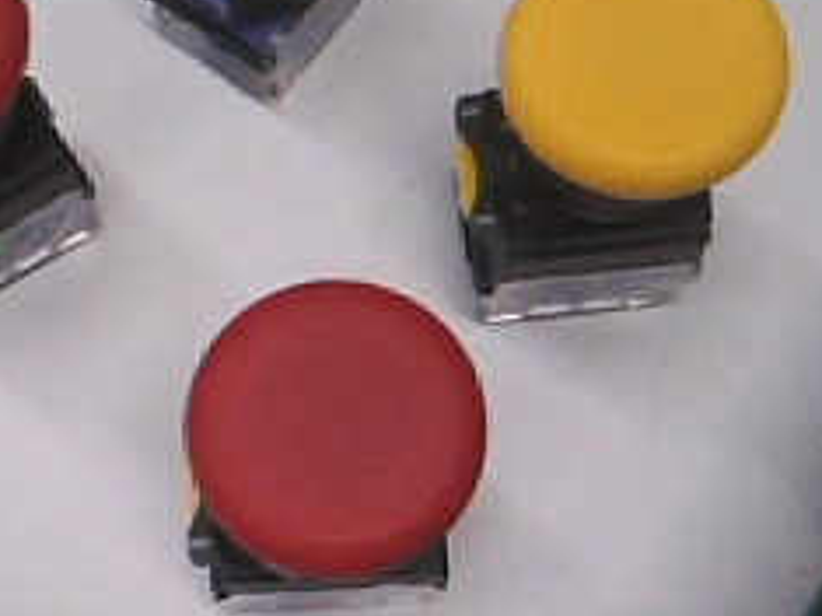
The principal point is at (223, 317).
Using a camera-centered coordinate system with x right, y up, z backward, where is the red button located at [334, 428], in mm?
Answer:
(14, -14, -215)
